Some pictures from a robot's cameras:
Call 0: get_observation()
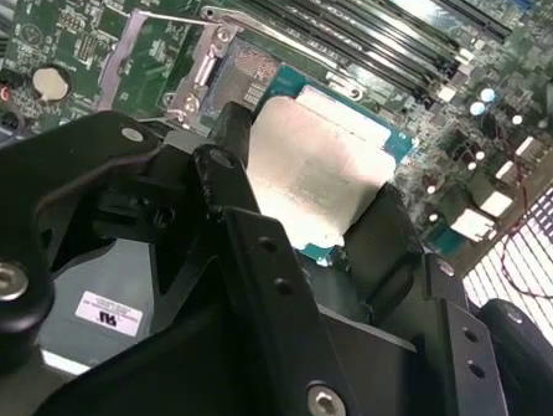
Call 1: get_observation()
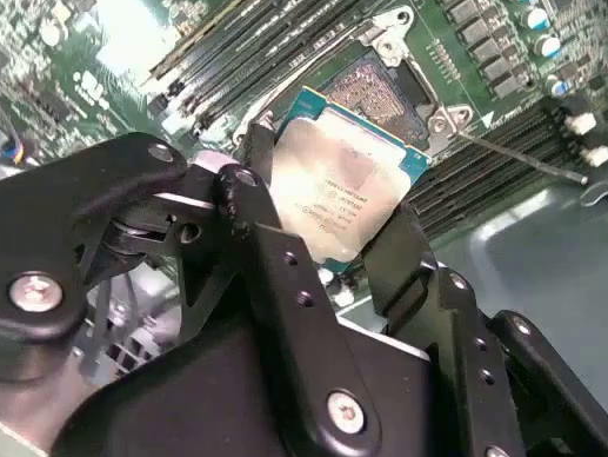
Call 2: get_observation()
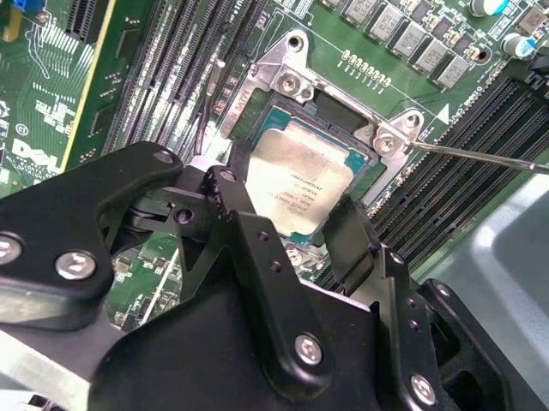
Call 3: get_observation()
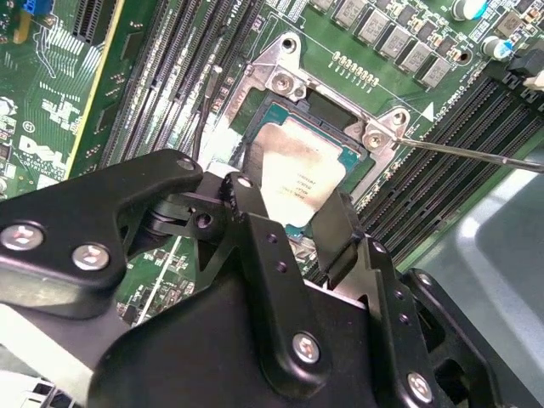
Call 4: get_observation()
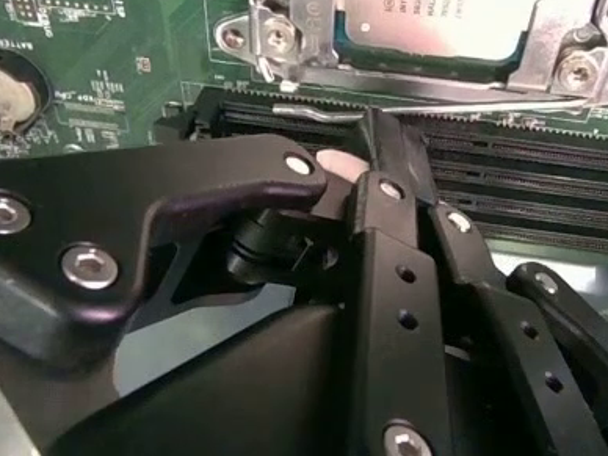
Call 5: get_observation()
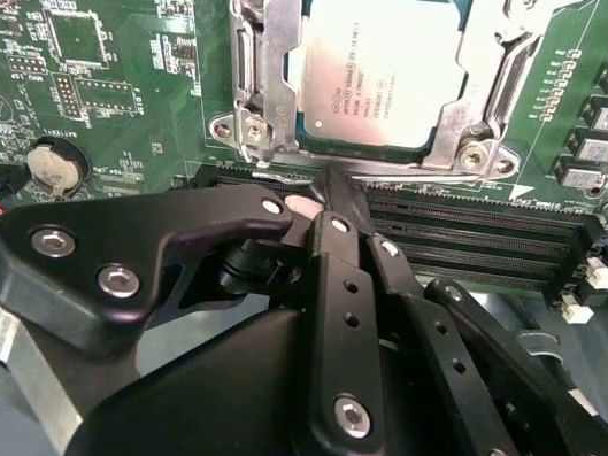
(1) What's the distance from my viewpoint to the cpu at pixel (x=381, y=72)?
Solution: About 12.8 cm.
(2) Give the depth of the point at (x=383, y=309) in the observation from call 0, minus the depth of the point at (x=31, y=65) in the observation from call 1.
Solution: -9.2 cm.
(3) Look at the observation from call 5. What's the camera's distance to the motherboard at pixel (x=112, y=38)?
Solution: About 14.0 cm.
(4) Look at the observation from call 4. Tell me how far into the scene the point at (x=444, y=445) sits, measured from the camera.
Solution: About 6.7 cm.
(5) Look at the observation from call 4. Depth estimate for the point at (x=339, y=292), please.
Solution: About 9.8 cm.
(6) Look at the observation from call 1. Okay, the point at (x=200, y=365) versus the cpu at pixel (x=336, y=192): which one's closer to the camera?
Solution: The point at (x=200, y=365).
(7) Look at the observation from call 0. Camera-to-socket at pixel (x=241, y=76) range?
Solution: About 28.1 cm.
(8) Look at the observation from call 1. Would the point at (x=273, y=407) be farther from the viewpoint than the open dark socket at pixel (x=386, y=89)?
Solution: No.
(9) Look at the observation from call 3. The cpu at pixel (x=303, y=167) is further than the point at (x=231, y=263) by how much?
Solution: About 5.7 cm.
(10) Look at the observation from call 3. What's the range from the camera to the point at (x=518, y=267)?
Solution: About 14.2 cm.
